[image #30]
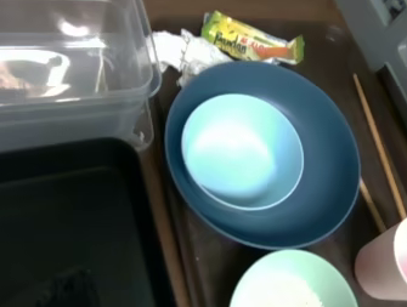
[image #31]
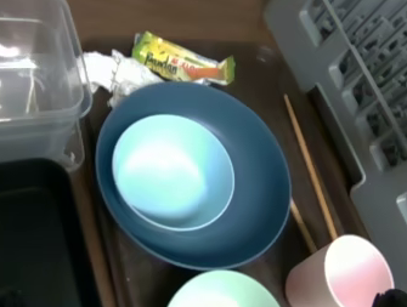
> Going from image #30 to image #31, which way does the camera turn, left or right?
Right
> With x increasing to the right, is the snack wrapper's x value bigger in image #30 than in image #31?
Yes
